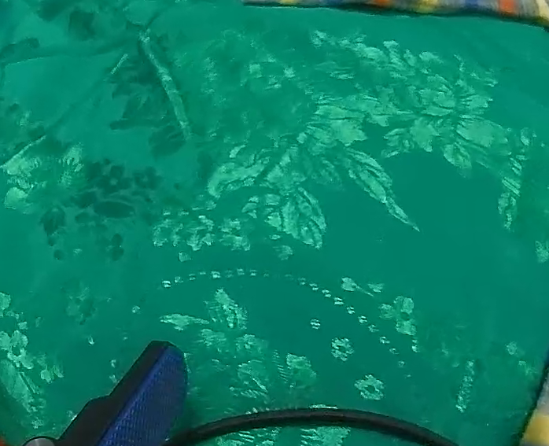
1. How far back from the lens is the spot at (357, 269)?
6.4 inches
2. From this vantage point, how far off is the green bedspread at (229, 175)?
7.2 inches
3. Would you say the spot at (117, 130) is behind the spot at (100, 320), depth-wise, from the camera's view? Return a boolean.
true
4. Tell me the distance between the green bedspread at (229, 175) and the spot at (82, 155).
2.5 inches
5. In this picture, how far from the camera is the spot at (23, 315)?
5.8 inches
